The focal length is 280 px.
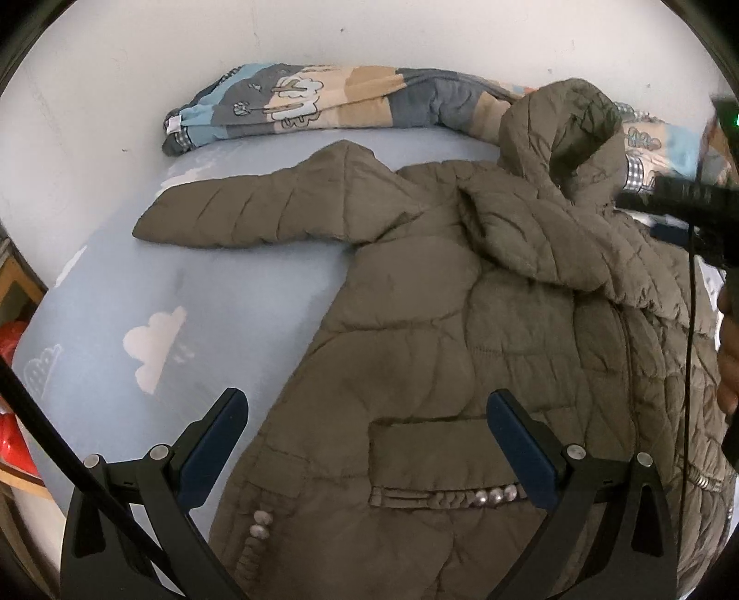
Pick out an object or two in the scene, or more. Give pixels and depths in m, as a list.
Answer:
- bed (208, 286): 0.249 m
- padded jacket (462, 323): 0.188 m

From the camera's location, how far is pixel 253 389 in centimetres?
18.4

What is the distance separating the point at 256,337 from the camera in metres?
0.211

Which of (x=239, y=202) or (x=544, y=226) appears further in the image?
(x=239, y=202)

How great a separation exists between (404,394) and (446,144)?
47.6 cm

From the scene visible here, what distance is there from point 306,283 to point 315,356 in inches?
3.33

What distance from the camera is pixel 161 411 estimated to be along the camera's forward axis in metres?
0.172

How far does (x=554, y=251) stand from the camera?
0.612 feet

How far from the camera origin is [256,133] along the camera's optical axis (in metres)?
0.530

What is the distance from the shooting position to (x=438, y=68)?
2.240 feet

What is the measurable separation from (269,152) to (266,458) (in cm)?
51.8

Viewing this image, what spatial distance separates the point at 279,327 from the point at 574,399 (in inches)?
8.83

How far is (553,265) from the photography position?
187 millimetres

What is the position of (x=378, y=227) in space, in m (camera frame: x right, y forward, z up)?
(0.011, 0.246, 0.071)

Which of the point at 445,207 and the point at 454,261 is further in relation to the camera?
the point at 445,207

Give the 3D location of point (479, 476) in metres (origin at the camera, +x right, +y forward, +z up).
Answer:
(0.063, 0.130, -0.094)

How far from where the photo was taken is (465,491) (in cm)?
12.7

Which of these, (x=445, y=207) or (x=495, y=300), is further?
(x=445, y=207)
